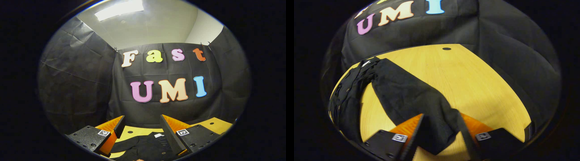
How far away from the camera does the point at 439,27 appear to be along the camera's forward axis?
0.62 m

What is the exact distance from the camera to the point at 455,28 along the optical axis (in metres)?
0.64

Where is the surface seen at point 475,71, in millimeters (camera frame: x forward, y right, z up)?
(287, 145, 39)

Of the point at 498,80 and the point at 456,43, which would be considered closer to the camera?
the point at 498,80

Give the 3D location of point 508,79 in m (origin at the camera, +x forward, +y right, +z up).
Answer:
(0.547, 0.639, 0.034)

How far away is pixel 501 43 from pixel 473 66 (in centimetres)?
52.7

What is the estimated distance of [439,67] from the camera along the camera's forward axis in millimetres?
321

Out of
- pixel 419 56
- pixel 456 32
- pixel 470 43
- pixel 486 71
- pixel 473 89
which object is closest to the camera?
pixel 473 89

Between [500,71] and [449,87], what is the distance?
69.4 centimetres

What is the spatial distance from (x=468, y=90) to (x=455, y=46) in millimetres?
477

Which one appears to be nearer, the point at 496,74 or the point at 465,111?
the point at 465,111

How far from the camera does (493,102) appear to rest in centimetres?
17.4

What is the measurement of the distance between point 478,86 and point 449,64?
16.6cm

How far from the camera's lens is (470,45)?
2.513ft

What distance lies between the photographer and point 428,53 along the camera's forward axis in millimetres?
461

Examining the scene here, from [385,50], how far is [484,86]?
919 millimetres

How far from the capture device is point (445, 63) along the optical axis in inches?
13.71

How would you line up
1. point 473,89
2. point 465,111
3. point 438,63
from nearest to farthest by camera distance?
point 465,111 → point 473,89 → point 438,63

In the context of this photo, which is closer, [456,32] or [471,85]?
[471,85]

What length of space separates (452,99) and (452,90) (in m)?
0.03

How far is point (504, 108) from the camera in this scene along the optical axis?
15.4cm

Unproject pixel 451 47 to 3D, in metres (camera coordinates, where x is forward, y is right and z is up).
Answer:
(0.541, 0.101, 0.269)

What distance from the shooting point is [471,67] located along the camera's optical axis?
0.31 m
